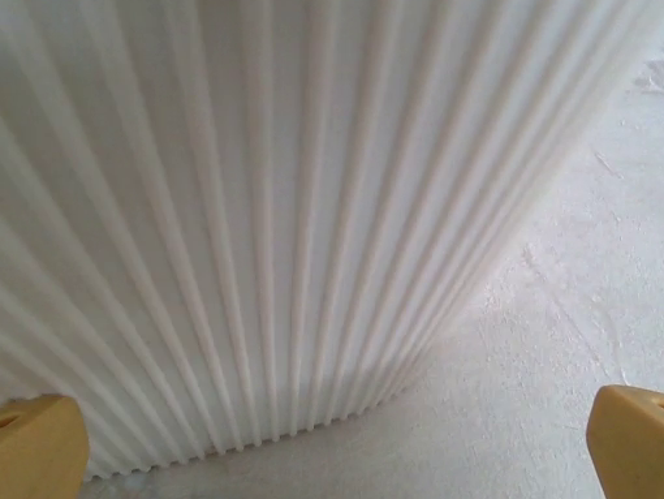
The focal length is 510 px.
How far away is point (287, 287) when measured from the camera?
0.087 metres

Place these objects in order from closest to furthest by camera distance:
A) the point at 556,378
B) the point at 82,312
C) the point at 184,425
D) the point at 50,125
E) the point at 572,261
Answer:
1. the point at 50,125
2. the point at 82,312
3. the point at 184,425
4. the point at 556,378
5. the point at 572,261

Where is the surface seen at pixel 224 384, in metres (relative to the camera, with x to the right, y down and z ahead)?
(-0.023, 0.029, 0.111)

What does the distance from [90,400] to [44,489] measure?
18mm

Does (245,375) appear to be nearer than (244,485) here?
Yes

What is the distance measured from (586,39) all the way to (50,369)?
3.75 inches

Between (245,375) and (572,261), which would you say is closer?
(245,375)

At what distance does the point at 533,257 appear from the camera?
201mm

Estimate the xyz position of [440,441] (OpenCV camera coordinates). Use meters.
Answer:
(0.033, 0.058, 0.156)

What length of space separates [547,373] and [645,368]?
0.035m

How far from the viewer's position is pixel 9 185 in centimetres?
5.5

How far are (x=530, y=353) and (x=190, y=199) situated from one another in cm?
14.7

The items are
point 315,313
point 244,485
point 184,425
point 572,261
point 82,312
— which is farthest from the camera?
point 572,261

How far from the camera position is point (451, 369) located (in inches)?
6.70

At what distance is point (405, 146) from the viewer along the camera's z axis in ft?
0.226

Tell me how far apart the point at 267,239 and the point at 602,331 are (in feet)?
0.506

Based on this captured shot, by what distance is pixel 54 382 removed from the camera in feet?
0.290

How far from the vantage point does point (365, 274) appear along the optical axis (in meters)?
0.092

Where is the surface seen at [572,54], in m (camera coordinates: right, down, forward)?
(0.032, -0.026, 0.066)

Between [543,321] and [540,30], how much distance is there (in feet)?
0.470

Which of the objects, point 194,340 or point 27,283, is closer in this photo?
point 27,283

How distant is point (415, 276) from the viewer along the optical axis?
10.1cm

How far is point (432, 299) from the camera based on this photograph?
0.115 meters
